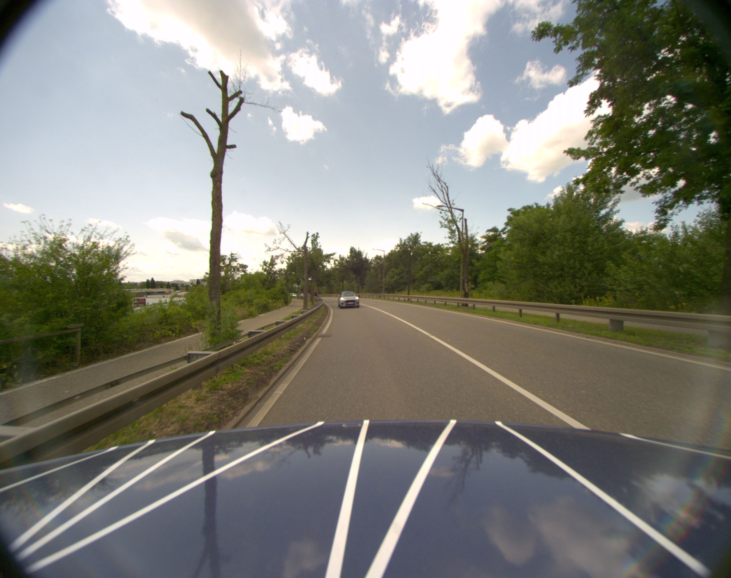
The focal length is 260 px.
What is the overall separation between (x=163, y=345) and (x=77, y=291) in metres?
2.63

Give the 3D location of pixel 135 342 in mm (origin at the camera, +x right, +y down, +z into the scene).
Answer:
(-6177, 1350, 6840)

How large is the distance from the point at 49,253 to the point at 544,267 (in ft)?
64.4

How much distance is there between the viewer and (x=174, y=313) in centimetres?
930

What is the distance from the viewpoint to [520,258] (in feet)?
54.9

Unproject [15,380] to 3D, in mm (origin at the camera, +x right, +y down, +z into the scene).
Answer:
(-6004, 1515, 4383)

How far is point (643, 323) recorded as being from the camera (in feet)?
38.9

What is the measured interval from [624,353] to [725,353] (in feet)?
6.42

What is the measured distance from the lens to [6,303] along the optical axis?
4.46m

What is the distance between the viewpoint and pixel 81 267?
17.8 feet

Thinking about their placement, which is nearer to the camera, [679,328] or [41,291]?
[41,291]

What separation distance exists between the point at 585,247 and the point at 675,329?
5553mm

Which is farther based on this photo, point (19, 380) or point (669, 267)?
point (669, 267)

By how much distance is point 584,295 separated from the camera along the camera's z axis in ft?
46.4

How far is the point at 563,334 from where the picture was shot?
9.86 m

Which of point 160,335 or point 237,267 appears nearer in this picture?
point 160,335

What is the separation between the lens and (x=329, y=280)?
74.7 metres

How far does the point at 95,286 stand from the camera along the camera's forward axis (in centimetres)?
552

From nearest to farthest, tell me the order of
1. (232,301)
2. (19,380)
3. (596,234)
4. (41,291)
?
(19,380) < (41,291) < (596,234) < (232,301)

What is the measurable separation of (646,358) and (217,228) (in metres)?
9.90

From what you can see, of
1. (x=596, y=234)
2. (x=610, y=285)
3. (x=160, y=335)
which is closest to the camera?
(x=160, y=335)

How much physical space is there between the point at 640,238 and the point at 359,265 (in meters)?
38.3

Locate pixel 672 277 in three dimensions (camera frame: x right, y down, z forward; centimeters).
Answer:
(1293, -59, 1086)
